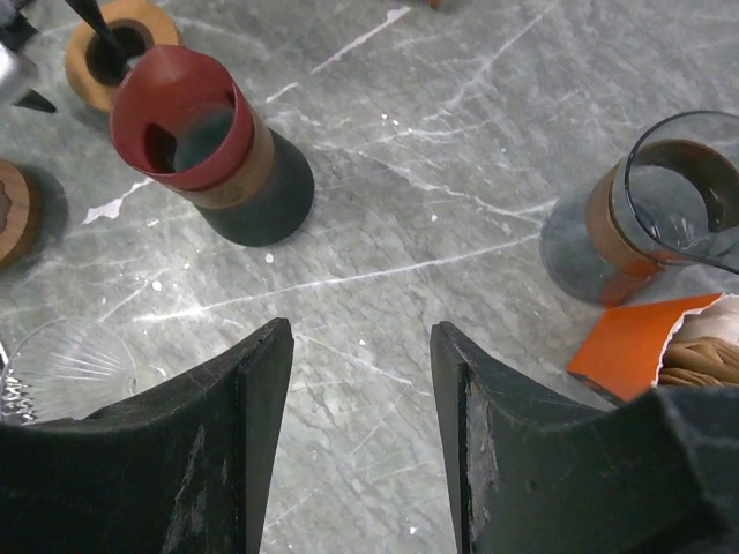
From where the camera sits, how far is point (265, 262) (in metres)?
0.355

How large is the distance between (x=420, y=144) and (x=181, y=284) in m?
0.219

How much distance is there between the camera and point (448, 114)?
1.176ft

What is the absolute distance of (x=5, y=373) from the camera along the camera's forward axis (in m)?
0.364

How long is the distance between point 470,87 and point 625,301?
200mm

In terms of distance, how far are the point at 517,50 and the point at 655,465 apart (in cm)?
38.7

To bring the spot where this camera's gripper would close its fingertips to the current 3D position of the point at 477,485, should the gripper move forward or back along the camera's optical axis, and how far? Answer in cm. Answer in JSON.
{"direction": "back", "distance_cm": 6.2}

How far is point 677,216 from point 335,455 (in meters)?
0.277

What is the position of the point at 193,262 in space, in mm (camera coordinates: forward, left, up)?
(362, 148, 9)

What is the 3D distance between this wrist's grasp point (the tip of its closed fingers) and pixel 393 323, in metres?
0.189

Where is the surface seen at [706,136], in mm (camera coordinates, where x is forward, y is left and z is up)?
(218, -159, 67)

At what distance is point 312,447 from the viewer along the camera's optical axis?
1.079 feet

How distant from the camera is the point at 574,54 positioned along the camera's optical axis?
35.5cm

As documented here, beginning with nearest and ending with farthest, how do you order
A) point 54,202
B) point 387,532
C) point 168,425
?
point 168,425 < point 387,532 < point 54,202

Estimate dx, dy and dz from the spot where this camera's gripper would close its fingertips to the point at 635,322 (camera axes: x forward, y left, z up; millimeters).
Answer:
(104, -148, -11)

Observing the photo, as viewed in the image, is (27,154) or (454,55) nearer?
(454,55)

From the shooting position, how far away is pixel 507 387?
0.288ft

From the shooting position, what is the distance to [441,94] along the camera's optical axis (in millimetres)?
362

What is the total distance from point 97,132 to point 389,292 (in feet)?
0.957

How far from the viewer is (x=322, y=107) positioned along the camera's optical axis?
0.371 meters

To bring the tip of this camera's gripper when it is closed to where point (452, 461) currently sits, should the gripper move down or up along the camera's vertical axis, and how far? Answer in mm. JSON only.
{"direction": "down", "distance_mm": 31}

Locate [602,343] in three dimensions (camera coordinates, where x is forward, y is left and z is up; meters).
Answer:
(0.285, -0.141, -0.044)

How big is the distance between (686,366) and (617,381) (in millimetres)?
33

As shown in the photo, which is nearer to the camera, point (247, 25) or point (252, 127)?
point (252, 127)

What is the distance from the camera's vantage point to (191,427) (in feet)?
0.241

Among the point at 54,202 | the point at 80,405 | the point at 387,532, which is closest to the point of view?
the point at 387,532

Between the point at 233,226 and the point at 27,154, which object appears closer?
the point at 233,226
